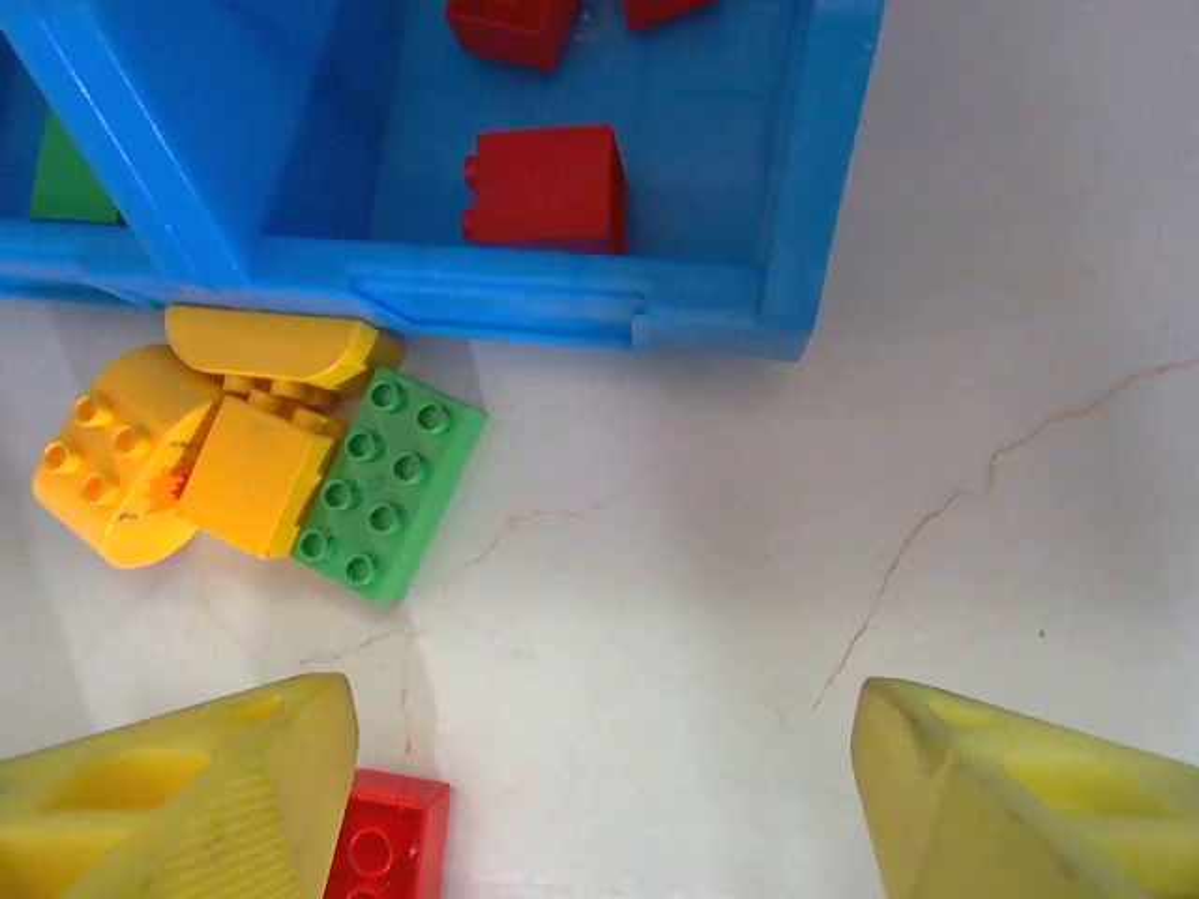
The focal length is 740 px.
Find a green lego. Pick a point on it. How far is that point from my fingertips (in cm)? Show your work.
Where the fingertips would meet: at (606, 712), depth: about 9.4 cm
Green lego: at (384, 491), depth: about 21.4 cm
Forward = object depth - fingertip depth = 21.4 - 9.4 = 12.0 cm
Right of the fingertips: about -6.3 cm
Down from the fingertips: about -2.1 cm
Distance = sqrt(forward^2 + right^2 + down^2) = sqrt(12.0^2 + (-6.3)^2 + (-2.1)^2) = 13.7 cm
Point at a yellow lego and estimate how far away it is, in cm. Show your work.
Position in the image: (115, 469)
Edge pixels: (84, 540), (199, 373)
Span in the image = sqrt((199 - 84)^2 + (540 - 373)^2) = 203 px
Actual span: about 5.8 cm
Depth = focal length * actual span / span in the image = 740 * 5.8 / 203 = 21.1 cm
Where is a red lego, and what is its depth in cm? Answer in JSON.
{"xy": [551, 188], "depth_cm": 20.0}
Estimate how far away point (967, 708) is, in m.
0.082
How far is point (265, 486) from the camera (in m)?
0.207
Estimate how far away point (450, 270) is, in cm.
17.9
